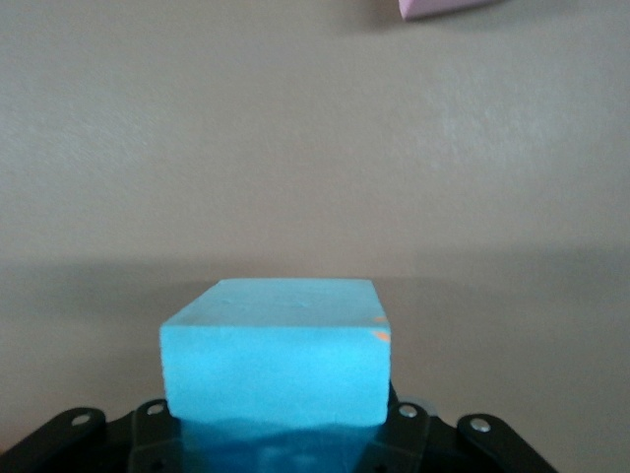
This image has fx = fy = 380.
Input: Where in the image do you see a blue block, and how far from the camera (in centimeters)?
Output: (277, 360), 9.4 cm
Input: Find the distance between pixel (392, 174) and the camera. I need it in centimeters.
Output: ~20.4 cm
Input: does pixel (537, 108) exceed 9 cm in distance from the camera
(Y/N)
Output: Y
